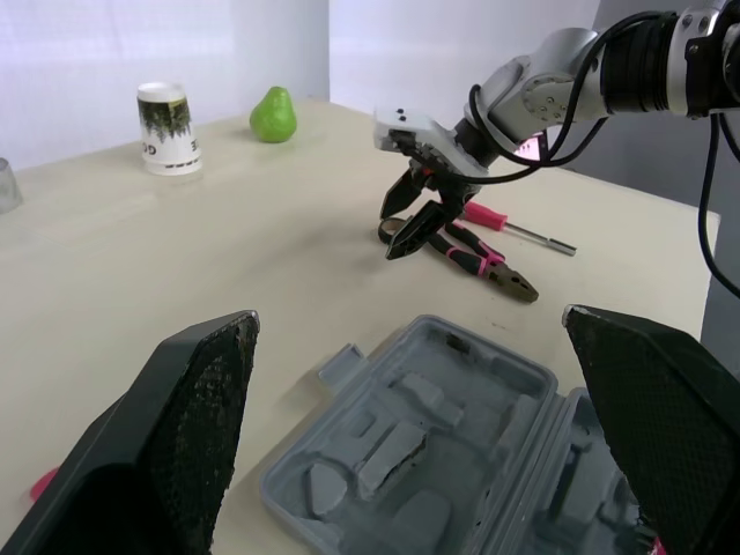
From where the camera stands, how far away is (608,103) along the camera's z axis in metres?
0.308

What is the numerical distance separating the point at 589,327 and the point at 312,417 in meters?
0.250

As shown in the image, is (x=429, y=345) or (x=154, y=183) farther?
(x=154, y=183)

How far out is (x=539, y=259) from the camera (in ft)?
1.649

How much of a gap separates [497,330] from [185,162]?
507 millimetres

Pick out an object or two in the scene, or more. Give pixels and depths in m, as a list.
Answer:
- pink screwdriver [513, 228]: 0.559 m

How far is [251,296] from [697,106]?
0.368 meters

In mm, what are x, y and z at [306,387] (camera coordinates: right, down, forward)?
(-48, 83, 336)

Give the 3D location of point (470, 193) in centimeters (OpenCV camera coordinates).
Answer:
(9.0, -7.5, 42.1)

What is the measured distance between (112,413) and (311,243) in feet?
1.500

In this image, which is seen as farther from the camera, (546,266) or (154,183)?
(154,183)

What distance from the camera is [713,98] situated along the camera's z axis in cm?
27.3

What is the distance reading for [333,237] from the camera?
20.66 inches

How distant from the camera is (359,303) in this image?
425mm

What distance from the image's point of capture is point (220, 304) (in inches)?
16.39

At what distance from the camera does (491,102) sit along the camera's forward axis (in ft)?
1.225

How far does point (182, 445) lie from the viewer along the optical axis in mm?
63

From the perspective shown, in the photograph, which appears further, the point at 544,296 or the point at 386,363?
the point at 544,296
